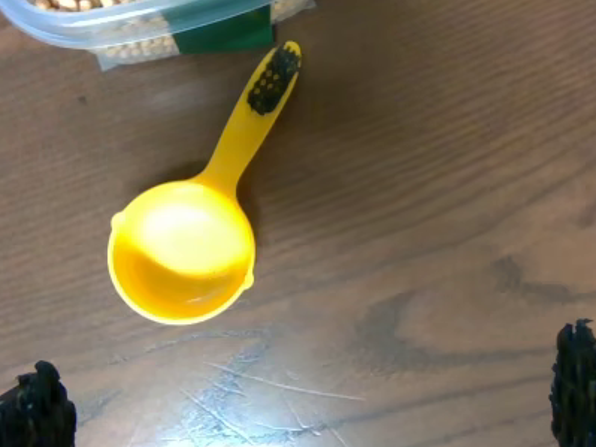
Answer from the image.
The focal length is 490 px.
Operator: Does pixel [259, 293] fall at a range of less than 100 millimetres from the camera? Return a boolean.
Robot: False
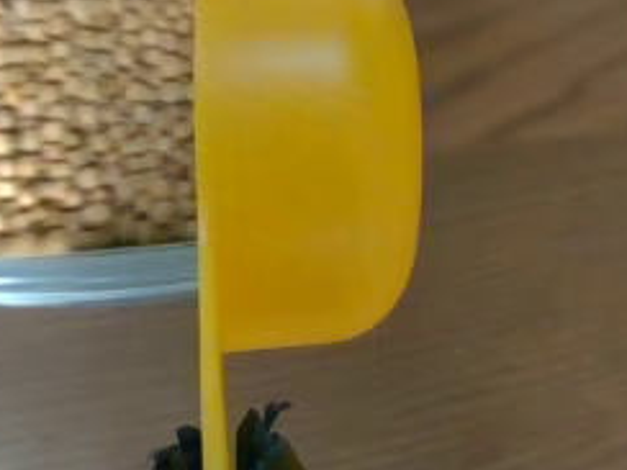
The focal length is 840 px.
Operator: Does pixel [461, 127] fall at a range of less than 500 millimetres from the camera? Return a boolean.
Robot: True
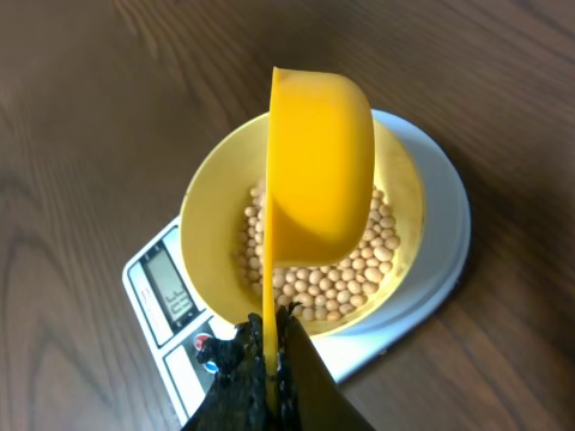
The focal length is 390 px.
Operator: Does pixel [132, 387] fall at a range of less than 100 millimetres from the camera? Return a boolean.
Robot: False
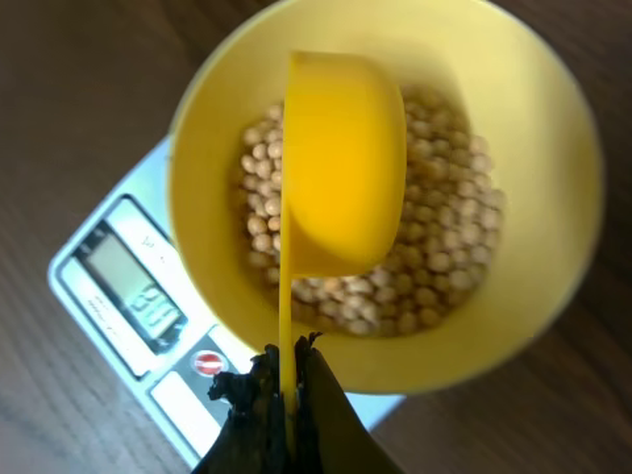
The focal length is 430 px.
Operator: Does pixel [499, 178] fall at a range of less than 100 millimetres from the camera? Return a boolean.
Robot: False
